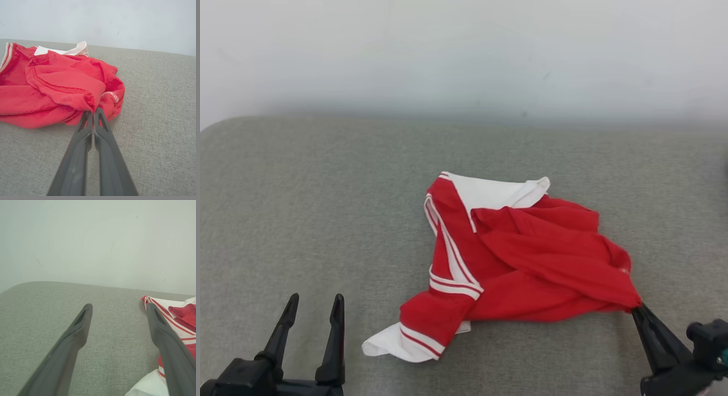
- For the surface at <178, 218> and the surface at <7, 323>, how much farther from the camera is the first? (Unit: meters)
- 0.209 meters.
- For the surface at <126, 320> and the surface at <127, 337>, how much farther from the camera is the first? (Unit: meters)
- 0.041 meters.
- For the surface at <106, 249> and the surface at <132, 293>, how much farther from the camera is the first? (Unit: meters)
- 0.156 meters.
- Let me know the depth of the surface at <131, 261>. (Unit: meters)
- 0.586 meters.
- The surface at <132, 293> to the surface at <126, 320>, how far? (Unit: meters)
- 0.159 meters.
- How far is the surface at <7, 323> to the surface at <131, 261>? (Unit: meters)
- 0.501 meters.
